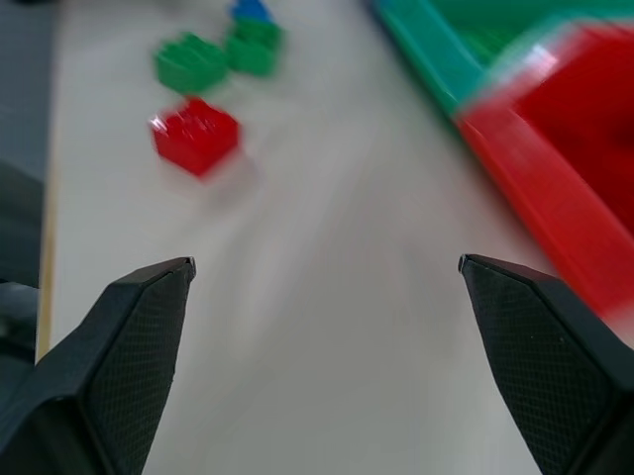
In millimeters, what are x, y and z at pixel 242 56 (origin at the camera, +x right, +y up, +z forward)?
(-43, 110, 239)

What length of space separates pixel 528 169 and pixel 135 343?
0.181 meters

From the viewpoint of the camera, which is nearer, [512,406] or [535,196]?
[512,406]

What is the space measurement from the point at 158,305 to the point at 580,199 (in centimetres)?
17.0

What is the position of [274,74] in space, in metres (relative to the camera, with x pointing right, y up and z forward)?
(-0.024, 0.106, 0.255)

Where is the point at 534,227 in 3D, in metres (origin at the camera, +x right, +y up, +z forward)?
(0.101, 0.004, 0.177)

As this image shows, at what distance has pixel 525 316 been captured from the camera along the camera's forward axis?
75 millimetres

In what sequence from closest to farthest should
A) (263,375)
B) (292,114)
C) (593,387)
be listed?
(593,387) < (263,375) < (292,114)

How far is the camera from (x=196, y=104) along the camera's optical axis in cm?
19.7

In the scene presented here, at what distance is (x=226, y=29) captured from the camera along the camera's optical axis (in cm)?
27.8

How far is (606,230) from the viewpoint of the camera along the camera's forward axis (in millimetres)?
154

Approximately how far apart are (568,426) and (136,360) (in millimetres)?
73

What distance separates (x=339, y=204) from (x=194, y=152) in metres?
0.074

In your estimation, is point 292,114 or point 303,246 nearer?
point 303,246

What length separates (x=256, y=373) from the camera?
142mm

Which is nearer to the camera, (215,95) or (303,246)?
(303,246)

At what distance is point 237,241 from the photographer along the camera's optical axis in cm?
17.8

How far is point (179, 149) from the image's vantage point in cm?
18.7

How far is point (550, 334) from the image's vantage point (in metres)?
0.067

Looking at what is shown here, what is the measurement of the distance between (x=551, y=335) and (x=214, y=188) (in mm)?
161

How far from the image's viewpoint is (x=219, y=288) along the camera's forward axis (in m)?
0.163

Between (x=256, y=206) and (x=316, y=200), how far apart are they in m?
0.030

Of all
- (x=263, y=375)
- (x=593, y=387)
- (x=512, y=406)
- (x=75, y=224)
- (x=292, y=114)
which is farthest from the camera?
(x=292, y=114)
